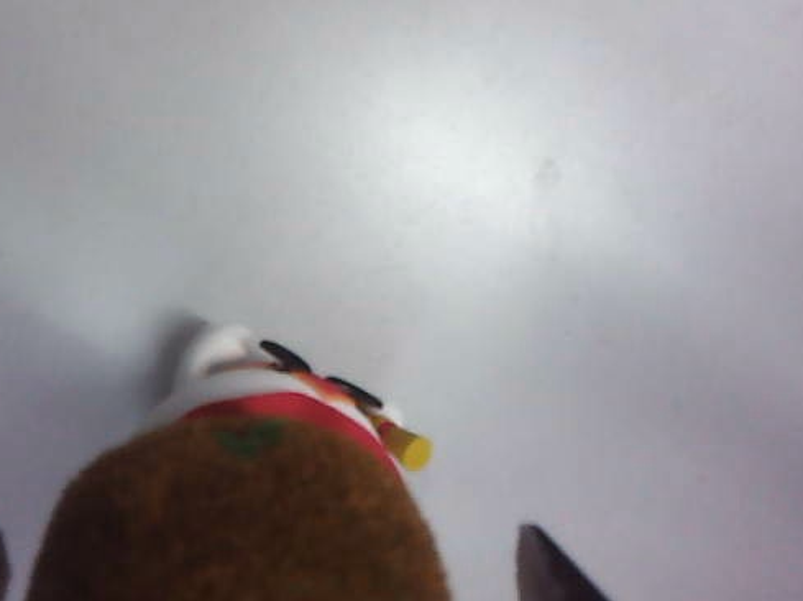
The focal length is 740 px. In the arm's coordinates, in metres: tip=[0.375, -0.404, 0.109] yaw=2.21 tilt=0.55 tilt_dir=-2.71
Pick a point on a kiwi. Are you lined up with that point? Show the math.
Kiwi: pixel (242, 532)
Going straight down, the gripper lands at: (256, 535)
Offset right in the image: about -0.001 m
Offset up in the image: about 0.008 m
Image right, in the arm's axes = (cos(yaw), sin(yaw)) = (cos(2.21), sin(2.21)) = (-0.597, 0.803)
Image up, in the arm's axes = (-sin(yaw), cos(yaw)) = (-0.803, -0.597)
Move = offset right * image right + offset up * image up = -0.001 * (-0.597, 0.803) + 0.008 * (-0.803, -0.597) = (-0.006, -0.006) m
Goal = tip + move = (0.375, -0.404) + (-0.006, -0.006) = (0.369, -0.410) m
Distance to move = sqrt((-0.006)^2 + (-0.006)^2) = 0.008 m
Lined up (within 0.02 m)? 0.008 < 0.02, so yes
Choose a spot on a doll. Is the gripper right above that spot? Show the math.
Doll: pixel (284, 391)
Going straight down, the gripper lands at: (256, 535)
Offset right in the image: about 0.006 m
Offset up in the image: about 0.012 m
Image right, in the arm's axes = (cos(yaw), sin(yaw)) = (cos(2.21), sin(2.21)) = (-0.597, 0.803)
Image up, in the arm's axes = (-sin(yaw), cos(yaw)) = (-0.803, -0.597)
Move = offset right * image right + offset up * image up = 0.006 * (-0.597, 0.803) + 0.012 * (-0.803, -0.597) = (-0.013, -0.002) m
Goal = tip + move = (0.375, -0.404) + (-0.013, -0.002) = (0.362, -0.406) m
Distance to move = sqrt((-0.013)^2 + (-0.002)^2) = 0.013 m
Lined up (within 0.02 m)? 0.013 < 0.02, so yes
